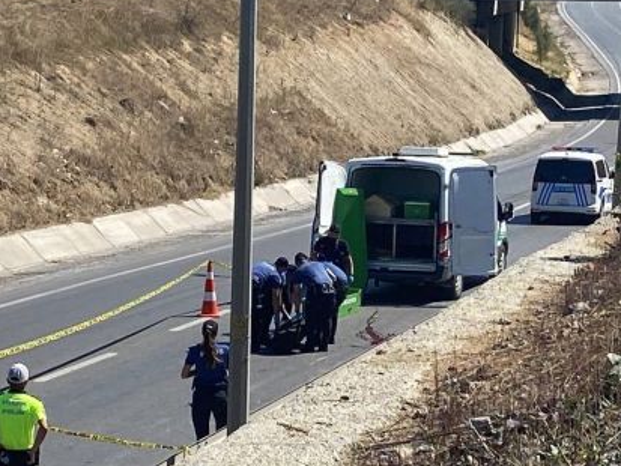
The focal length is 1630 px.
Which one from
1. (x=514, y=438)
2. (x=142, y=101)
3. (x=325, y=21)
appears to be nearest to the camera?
(x=514, y=438)

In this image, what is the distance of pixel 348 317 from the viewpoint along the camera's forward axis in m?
24.3

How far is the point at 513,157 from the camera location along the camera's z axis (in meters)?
58.8

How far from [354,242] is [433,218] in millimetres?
1372

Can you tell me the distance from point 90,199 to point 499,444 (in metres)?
25.5

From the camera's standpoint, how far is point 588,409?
11.7 m

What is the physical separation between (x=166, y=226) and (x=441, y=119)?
25184 mm

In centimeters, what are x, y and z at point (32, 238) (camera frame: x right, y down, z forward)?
(-540, 10, 3147)

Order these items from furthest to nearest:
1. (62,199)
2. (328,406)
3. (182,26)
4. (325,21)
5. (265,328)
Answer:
(325,21) > (182,26) > (62,199) > (265,328) > (328,406)

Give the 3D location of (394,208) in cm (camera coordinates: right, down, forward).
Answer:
(131, -39, 2546)

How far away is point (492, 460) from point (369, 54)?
51.6 m

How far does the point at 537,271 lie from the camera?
24687mm

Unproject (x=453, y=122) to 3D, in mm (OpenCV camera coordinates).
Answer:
(5301, -4103, 60600)

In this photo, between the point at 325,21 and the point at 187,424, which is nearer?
the point at 187,424

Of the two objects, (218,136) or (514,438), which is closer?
(514,438)

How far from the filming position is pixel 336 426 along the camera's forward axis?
1355 cm

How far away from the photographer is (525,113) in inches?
2766

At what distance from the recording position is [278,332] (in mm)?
21134

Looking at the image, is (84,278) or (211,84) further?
(211,84)

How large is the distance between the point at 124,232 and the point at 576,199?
430 inches

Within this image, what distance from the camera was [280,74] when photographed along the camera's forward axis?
5335 centimetres

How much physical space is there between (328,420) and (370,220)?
1174 centimetres

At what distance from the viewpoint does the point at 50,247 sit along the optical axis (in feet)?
104
